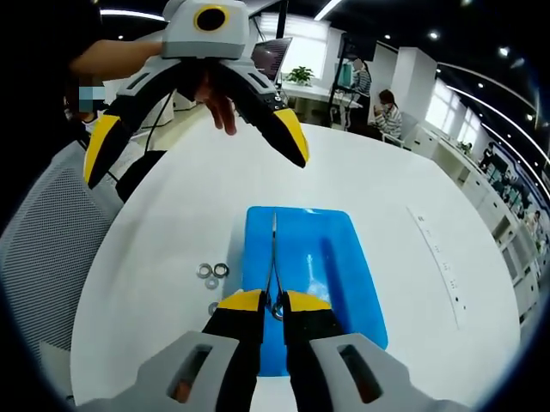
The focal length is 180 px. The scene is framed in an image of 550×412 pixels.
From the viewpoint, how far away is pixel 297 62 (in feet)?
9.52

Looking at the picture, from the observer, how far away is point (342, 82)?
133.7 cm

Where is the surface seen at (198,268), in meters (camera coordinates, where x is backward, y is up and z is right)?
(-0.193, -0.069, -0.091)

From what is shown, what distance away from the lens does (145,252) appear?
191mm

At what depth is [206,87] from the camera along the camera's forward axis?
6.07 inches

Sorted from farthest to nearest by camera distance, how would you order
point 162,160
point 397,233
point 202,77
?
point 162,160
point 397,233
point 202,77

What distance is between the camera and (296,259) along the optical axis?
0.22m

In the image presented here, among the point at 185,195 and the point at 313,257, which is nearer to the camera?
the point at 313,257

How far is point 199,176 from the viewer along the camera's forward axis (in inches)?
12.65

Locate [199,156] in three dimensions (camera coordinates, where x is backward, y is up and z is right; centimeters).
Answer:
(-37.5, 12.2, -17.4)

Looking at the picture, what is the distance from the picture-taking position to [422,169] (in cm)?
55.2

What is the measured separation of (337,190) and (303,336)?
1.034 ft

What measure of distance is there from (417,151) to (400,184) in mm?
3159

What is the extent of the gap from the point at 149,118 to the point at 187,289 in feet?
11.70

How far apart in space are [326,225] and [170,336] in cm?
22.6

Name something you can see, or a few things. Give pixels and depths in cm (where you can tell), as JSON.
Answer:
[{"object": "loose washers", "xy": [221, 270], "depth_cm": 19.6}, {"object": "tweezers", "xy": [273, 249]}]

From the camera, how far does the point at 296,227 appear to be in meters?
0.22

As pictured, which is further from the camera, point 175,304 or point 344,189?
point 344,189
